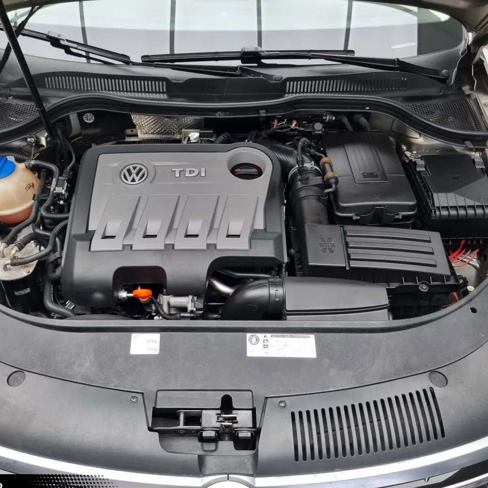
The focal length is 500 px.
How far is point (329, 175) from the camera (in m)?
1.160
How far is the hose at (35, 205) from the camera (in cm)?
119.0
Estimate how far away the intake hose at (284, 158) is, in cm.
126.0
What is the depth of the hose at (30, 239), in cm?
113.0
